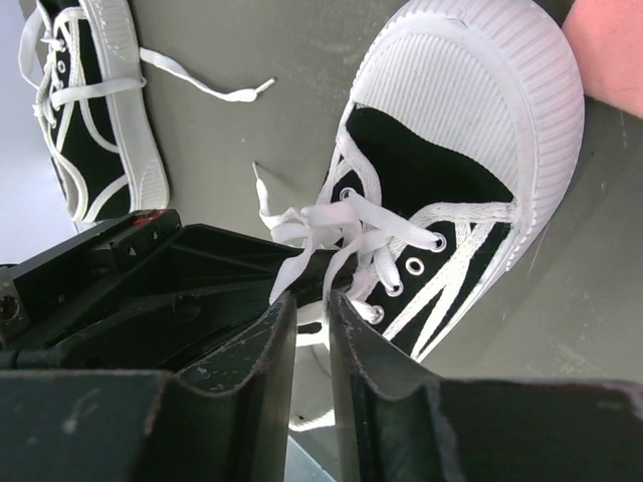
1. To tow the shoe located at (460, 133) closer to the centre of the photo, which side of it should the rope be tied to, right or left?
left
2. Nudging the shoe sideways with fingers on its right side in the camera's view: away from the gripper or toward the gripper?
toward the gripper
